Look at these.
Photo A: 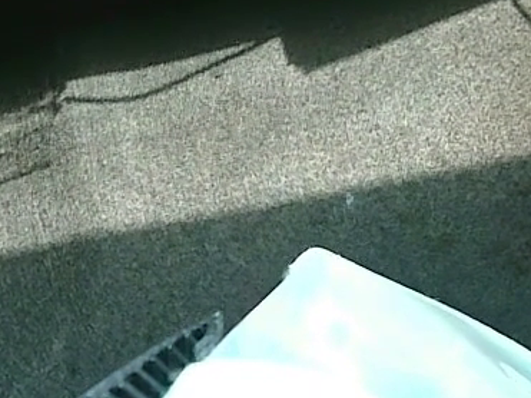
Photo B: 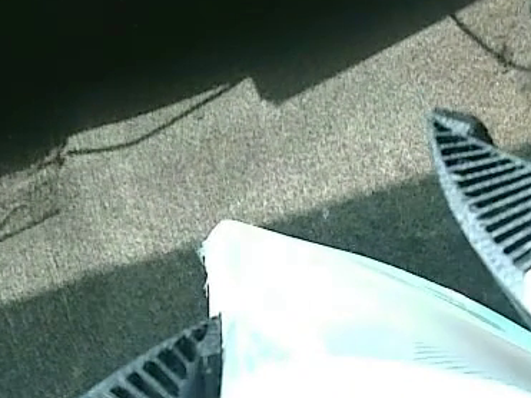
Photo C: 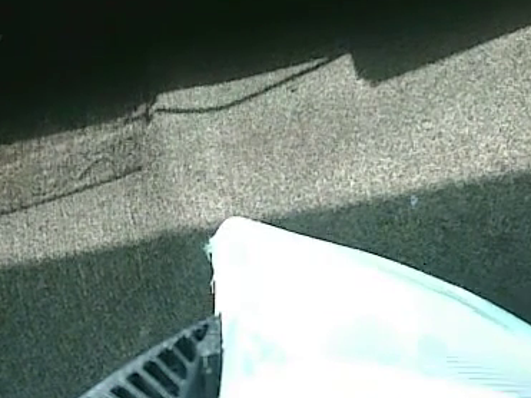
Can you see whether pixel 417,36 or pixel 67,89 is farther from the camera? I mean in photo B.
The farther one is pixel 67,89.
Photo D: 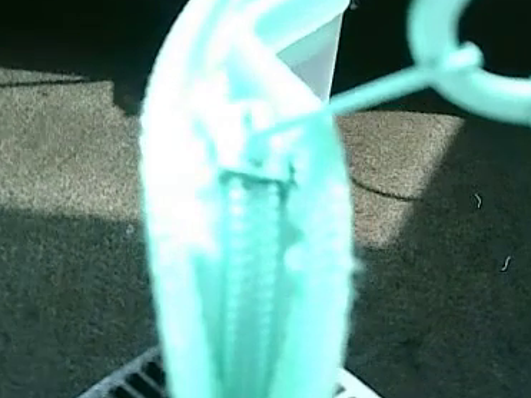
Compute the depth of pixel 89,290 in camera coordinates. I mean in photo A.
It's 0.282 metres away.
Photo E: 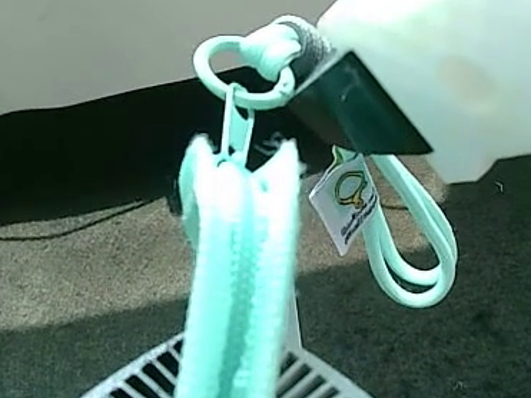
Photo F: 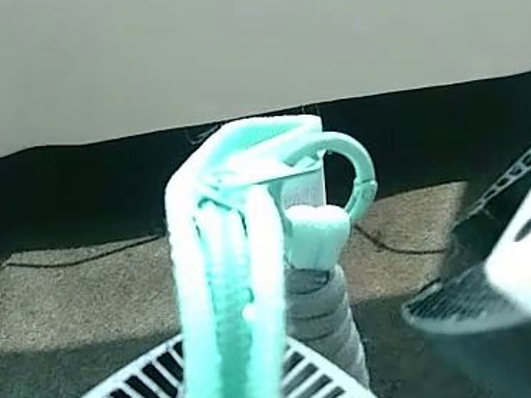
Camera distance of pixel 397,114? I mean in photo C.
About 0.341 metres.
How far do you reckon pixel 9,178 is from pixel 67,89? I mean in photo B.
Roughly 0.064 metres.
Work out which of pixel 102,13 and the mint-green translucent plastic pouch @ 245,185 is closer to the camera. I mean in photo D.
Looks like the mint-green translucent plastic pouch @ 245,185.
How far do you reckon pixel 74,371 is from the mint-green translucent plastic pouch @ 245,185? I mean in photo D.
Roughly 0.225 metres.
